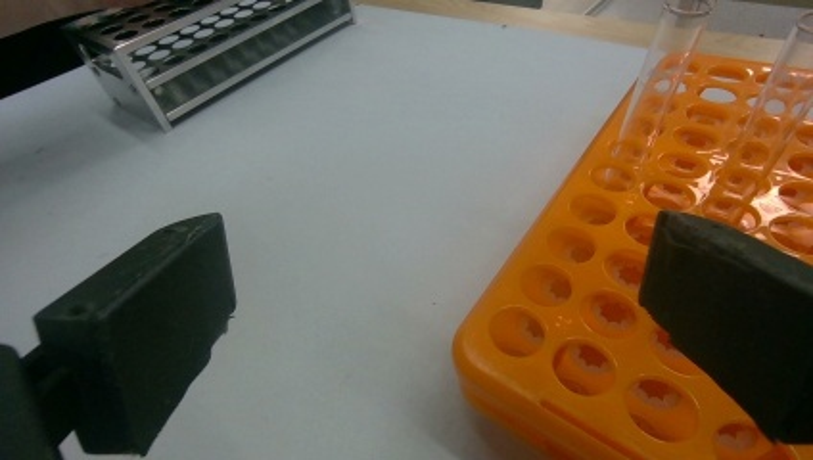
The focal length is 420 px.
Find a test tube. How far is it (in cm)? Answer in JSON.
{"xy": [639, 140], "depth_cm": 18.7}
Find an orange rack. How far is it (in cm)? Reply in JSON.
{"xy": [574, 370], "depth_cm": 13.4}
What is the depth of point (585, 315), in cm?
14.4
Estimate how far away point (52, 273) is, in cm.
25.4
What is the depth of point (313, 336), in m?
0.205
